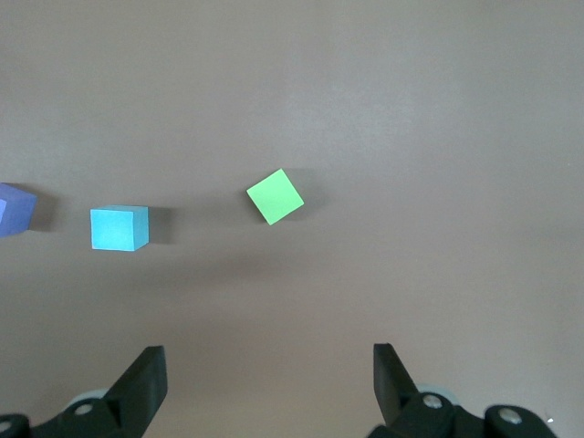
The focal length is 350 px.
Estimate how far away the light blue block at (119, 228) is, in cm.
50.1
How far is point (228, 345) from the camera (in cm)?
59.7
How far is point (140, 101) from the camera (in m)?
0.532
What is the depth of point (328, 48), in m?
0.523
